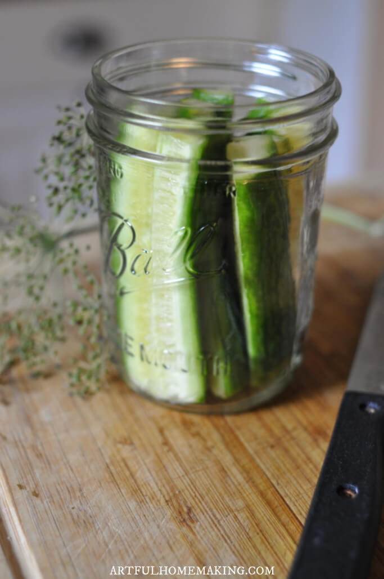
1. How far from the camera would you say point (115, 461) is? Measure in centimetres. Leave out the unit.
31.6
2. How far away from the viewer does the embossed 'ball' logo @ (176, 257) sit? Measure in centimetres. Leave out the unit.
30.1
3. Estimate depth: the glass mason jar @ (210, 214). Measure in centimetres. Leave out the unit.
29.4
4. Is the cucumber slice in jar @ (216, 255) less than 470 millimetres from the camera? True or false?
True
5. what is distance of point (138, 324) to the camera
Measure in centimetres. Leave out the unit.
32.1
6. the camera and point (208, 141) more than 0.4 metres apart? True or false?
False
